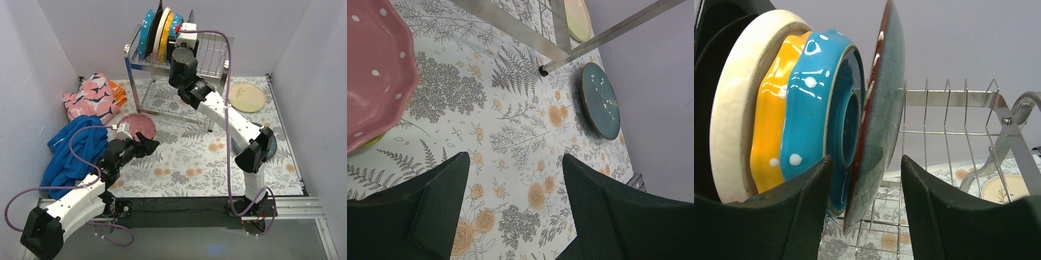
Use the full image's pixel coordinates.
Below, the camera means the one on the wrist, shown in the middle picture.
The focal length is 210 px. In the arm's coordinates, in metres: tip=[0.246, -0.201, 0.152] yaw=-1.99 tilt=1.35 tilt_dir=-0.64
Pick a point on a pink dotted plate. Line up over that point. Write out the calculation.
Pink dotted plate: at (374, 70)
Where the gripper would land: (430, 178)
Error right in the picture ≈ -0.082 m
Error up in the picture ≈ 0.085 m
Picture right, in the arm's axes = (cos(yaw), sin(yaw)) = (cos(-1.99), sin(-1.99)) = (-0.407, -0.913)
Picture up, in the arm's axes = (-sin(yaw), cos(yaw)) = (0.913, -0.407)
Move = error right × picture right + error up × picture up = -0.082 × (-0.407, -0.913) + 0.085 × (0.913, -0.407) = (0.111, 0.040) m
Goal = tip + move = (0.246, -0.201) + (0.111, 0.040) = (0.357, -0.161) m
Distance to move = √(0.111² + 0.040²) = 0.118 m
Lined up before moving (within 0.02 m)? 0.118 ≥ 0.02, so no
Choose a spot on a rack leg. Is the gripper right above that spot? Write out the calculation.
Rack leg: at (564, 52)
Where the gripper would land: (430, 178)
Error right in the picture ≈ 0.159 m
Error up in the picture ≈ 0.226 m
Picture right, in the arm's axes = (cos(yaw), sin(yaw)) = (cos(-1.99), sin(-1.99)) = (-0.407, -0.913)
Picture up, in the arm's axes = (-sin(yaw), cos(yaw)) = (0.913, -0.407)
Move = error right × picture right + error up × picture up = 0.159 × (-0.407, -0.913) + 0.226 × (0.913, -0.407) = (0.142, -0.237) m
Goal = tip + move = (0.246, -0.201) + (0.142, -0.237) = (0.388, -0.438) m
Distance to move = √(0.142² + (-0.237)²) = 0.276 m
Lined up (within 0.02 m)? 0.276 ≥ 0.02, so no
